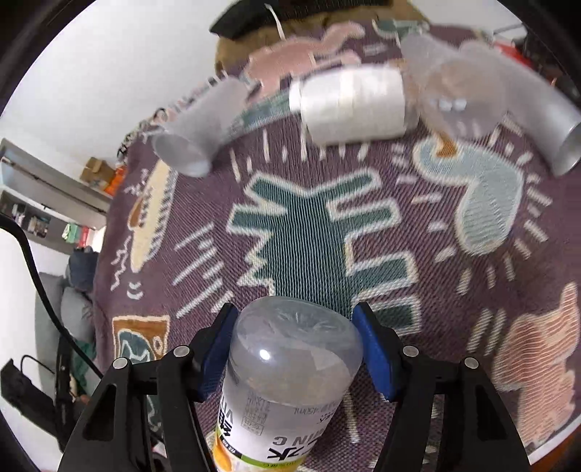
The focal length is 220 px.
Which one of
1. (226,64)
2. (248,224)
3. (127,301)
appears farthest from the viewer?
(226,64)

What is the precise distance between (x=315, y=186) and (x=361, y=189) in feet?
0.137

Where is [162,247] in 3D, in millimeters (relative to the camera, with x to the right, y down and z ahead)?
(-173, -2, 259)

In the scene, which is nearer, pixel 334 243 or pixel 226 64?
pixel 334 243

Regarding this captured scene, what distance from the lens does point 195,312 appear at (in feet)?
0.673

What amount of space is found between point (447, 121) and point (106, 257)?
526 mm

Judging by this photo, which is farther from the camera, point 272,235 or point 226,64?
point 226,64

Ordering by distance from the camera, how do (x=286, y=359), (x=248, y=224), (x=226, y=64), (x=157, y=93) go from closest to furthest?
(x=286, y=359), (x=248, y=224), (x=226, y=64), (x=157, y=93)

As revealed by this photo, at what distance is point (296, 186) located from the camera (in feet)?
0.655

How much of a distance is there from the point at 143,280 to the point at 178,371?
0.862 feet

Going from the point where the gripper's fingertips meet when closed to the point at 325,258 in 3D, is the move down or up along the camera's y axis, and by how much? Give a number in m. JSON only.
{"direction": "up", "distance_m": 0.030}

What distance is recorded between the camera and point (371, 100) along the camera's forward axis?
13.3cm

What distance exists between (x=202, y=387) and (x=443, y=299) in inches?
5.82

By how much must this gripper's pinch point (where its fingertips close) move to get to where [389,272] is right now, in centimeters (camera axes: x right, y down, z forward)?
(6.6, -2.0, 1.8)

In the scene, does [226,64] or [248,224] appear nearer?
[248,224]

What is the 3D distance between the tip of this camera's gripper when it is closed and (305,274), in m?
0.047

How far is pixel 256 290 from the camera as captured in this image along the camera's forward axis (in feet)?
0.607

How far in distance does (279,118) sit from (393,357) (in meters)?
0.270

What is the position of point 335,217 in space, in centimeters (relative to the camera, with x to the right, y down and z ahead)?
(3.3, -2.5, 17.6)

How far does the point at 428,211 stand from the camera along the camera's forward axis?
0.480 ft

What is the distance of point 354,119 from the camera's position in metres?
0.151

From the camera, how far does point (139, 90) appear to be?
1.091 m

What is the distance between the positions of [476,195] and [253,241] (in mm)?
199

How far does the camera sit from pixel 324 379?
7.3 centimetres

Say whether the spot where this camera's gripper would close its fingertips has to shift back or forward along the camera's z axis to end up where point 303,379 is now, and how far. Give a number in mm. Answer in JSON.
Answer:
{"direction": "back", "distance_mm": 58}

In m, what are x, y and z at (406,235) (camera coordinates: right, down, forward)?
(0.082, -0.011, 0.149)

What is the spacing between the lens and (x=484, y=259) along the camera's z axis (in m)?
0.118
